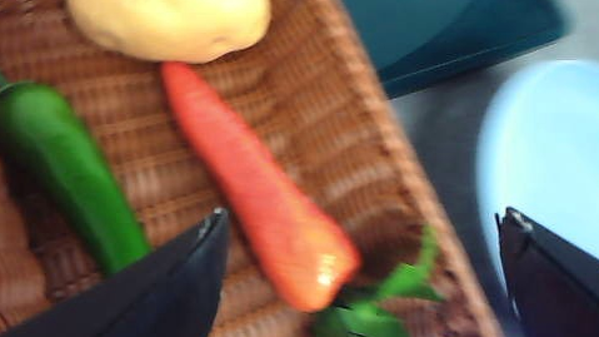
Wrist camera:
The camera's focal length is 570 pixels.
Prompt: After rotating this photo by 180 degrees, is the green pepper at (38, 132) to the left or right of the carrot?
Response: right

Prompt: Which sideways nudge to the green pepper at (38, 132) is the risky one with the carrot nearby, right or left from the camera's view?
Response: right

